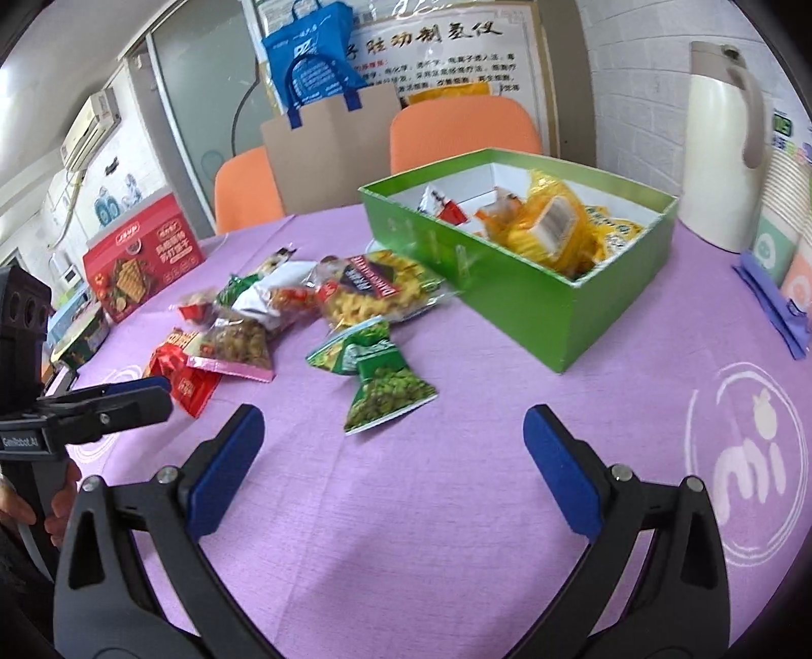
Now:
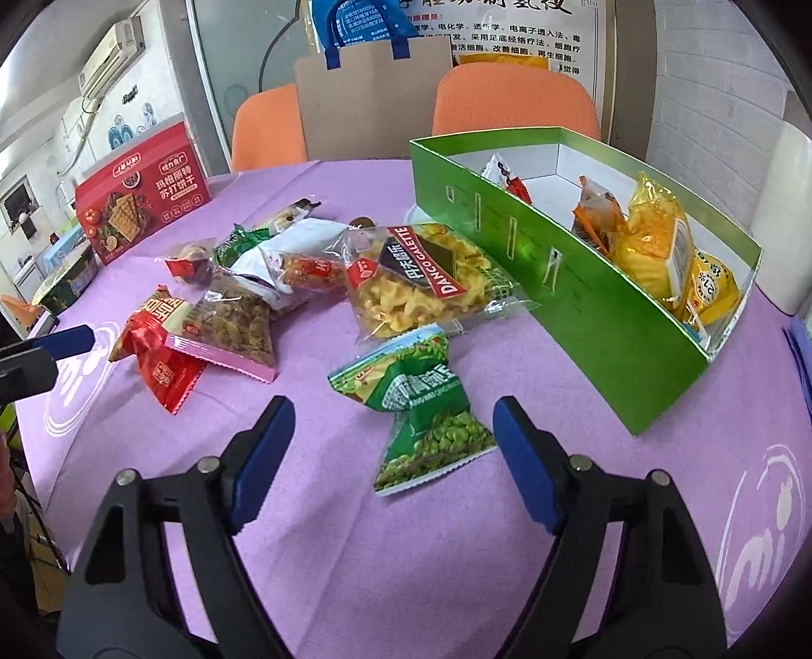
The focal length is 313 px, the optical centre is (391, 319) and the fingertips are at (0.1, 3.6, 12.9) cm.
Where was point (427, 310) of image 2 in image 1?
[375, 310]
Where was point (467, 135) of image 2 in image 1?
[406, 174]
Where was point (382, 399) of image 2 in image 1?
[342, 364]
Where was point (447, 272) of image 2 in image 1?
[389, 281]
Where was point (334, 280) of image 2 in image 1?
[311, 303]
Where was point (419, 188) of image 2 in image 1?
[373, 225]
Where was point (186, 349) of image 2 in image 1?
[204, 365]
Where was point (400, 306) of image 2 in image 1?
[356, 310]
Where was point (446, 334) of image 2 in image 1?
[388, 321]
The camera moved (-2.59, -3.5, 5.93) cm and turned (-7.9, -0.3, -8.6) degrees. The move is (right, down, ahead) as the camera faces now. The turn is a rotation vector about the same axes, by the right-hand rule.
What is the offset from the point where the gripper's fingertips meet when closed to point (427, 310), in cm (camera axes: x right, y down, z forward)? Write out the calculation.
In image 1: (375, 310)
Lens distortion: small
Corrected for the turn = (375, 310) rotated by (7.9, 0.3, 8.6) degrees = (381, 264)
Disparity in x = 381 - 427 = -46 px
Pixels from centre = 381 - 391 = -10 px
Depth = (focal length * move right - pixels from centre * move ahead) / disparity = (313 * (-2.59) - (-10) * 5.93) / (-46) = (-810.67 - (-59.3)) / (-46) = -751.37 / (-46) = 16.3 cm
Right of the camera = (x - centre x) * depth / focal length = (427 - 391) * 16.3 / 313 = 1.9 cm
Down from the camera = (y - centre y) * depth / focal length = (310 - 319) * 16.3 / 313 = -0.5 cm
Offset = (right, down, depth) - fingertips = (1.9, -0.5, 16.3) - (0.1, 3.6, 12.9) = (1.8, -4.1, 3.4) cm
If I closed now, would that point be between the fingertips? no
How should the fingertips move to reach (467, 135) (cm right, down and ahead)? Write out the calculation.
In image 1: (406, 174)
Lens distortion: too large to triangulate
Estimated depth ~ 26.4 cm
Right of the camera ~ 7.5 cm
Down from the camera ~ -18.1 cm
Offset = (right, down, depth) - fingertips = (7.5, -18.1, 26.4) - (0.1, 3.6, 12.9) = (7.4, -21.7, 13.5) cm
If I closed now, would that point be between the fingertips? no
